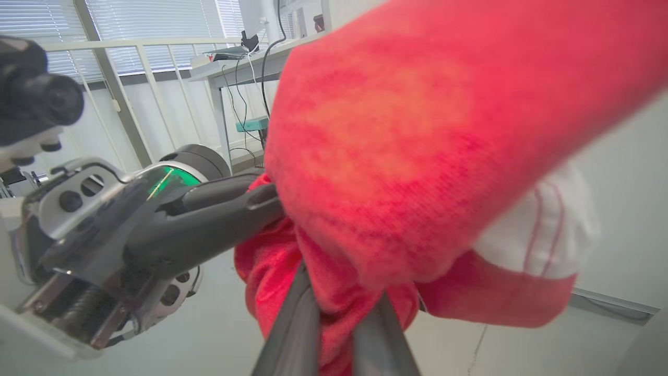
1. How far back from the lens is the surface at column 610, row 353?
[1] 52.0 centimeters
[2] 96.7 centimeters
1
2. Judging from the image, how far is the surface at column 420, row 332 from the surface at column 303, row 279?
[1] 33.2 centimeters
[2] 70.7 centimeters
2
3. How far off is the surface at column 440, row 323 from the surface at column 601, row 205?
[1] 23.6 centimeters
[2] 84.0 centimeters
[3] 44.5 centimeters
3
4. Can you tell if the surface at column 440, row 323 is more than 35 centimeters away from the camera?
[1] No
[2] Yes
2
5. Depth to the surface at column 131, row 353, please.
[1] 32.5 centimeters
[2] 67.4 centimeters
2
